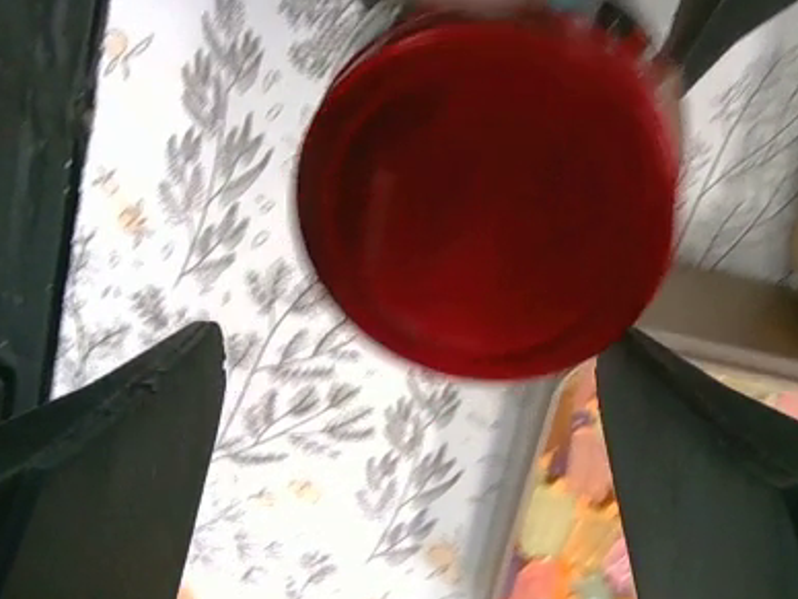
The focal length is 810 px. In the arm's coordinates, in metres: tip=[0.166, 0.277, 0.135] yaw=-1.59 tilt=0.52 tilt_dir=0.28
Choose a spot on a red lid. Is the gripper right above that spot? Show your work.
Red lid: at (486, 175)
Spot straight below the gripper: (408, 339)
Offset right in the picture ≈ 0.013 m
Offset up in the picture ≈ 0.036 m
Picture right, in the arm's axes = (cos(yaw), sin(yaw)) = (cos(-1.59), sin(-1.59)) = (-0.019, -1.000)
Picture up, in the arm's axes = (-sin(yaw), cos(yaw)) = (1.000, -0.019)
Move = offset right × picture right + offset up × picture up = 0.013 × (-0.019, -1.000) + 0.036 × (1.000, -0.019) = (0.036, -0.014) m
Target = tip + move = (0.166, 0.277) + (0.036, -0.014) = (0.202, 0.263) m
Distance to move = √(0.036² + (-0.014)²) = 0.039 m
Lined up (within 0.02 m)? 0.039 ≥ 0.02, so no
